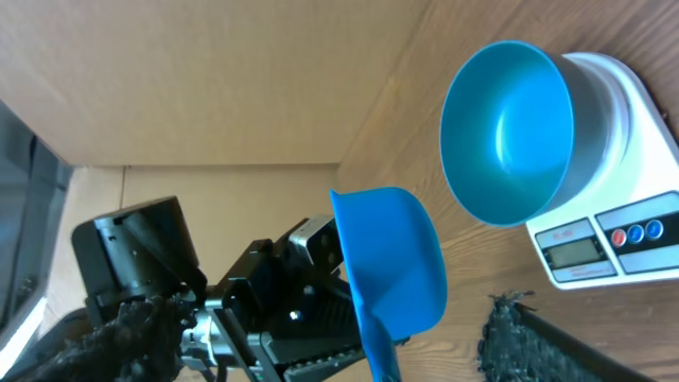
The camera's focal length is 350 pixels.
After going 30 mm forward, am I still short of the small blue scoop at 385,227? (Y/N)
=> Y.
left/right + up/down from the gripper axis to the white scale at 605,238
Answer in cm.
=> 24.1 to the right / 9.6 down
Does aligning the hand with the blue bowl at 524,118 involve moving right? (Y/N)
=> Y.
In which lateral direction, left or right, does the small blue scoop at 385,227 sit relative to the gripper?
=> right
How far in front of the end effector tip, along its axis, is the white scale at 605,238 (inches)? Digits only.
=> 7.5
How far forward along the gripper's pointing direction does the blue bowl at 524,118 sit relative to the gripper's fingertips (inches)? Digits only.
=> 11.3
